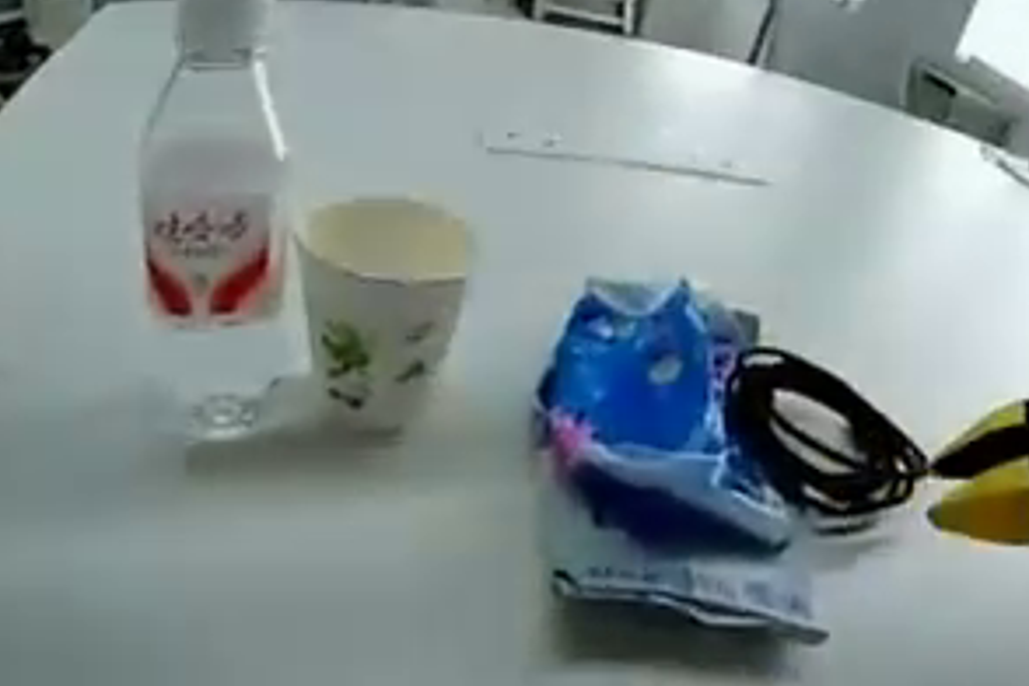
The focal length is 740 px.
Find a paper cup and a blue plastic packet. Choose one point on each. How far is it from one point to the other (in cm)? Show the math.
Paper cup: pixel (404, 320), depth ≈ 26.0 cm
Blue plastic packet: pixel (642, 449), depth ≈ 27.4 cm
Offset in the image plane ≈ 9.8 cm
Depth offset = 27.4 − 26.0 = 1.4 cm
Total distance = √(offset in the image plane² + depth offset²) = √(9.8² + 1.4²) = 9.9 cm
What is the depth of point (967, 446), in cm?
27.5
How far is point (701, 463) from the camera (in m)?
0.265
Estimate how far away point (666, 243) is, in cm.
51.6
